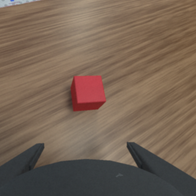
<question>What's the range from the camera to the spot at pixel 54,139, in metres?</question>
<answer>approximately 0.160 m</answer>
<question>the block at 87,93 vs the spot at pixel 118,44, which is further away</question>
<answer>the spot at pixel 118,44</answer>
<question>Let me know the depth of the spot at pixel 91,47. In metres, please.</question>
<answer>approximately 0.225 m</answer>
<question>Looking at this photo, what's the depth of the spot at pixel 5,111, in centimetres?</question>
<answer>approximately 15.5 cm</answer>
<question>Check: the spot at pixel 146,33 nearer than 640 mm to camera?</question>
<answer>yep</answer>
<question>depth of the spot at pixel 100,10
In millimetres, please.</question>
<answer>approximately 261 mm</answer>
